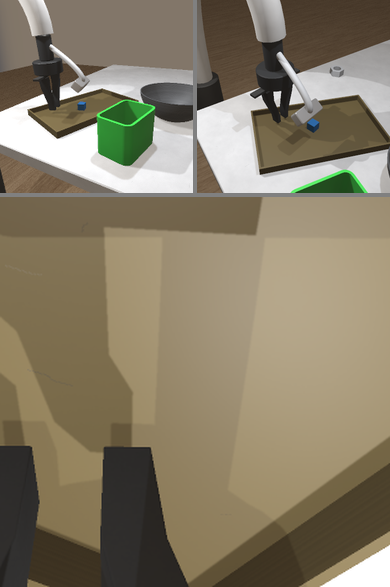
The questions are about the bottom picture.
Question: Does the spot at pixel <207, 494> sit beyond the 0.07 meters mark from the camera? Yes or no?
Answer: yes

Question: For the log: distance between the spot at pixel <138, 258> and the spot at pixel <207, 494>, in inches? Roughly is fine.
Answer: 3 inches

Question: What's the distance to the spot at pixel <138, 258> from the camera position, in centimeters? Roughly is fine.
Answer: 9 centimeters

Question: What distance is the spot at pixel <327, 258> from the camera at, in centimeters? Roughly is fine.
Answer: 10 centimeters

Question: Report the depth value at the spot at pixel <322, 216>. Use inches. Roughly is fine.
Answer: 4 inches

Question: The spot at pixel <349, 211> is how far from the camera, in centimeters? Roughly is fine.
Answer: 9 centimeters

